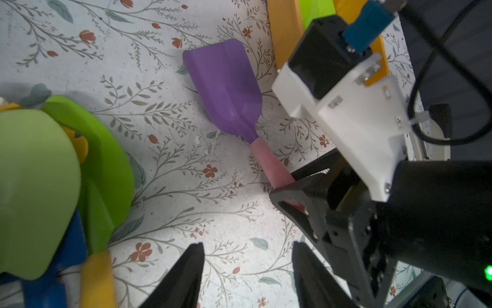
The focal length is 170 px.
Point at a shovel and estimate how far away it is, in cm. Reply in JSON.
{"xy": [217, 64], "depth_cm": 17.7}
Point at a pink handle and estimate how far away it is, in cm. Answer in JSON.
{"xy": [279, 176], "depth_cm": 18.0}
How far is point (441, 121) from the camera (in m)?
0.333
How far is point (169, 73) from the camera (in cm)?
18.0
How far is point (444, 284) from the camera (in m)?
0.342
